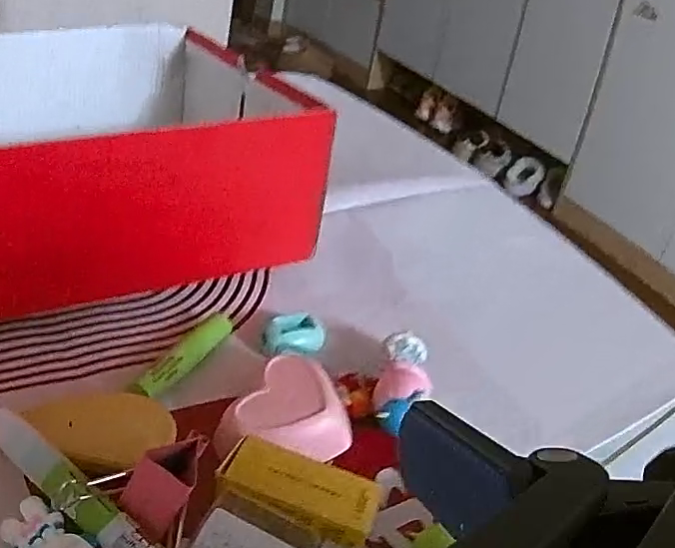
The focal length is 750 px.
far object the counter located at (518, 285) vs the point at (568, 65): the point at (568, 65)
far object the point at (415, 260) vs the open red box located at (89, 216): the point at (415, 260)
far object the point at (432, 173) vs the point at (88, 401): the point at (432, 173)
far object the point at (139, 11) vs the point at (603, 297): the point at (139, 11)
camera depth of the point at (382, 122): 763 millimetres
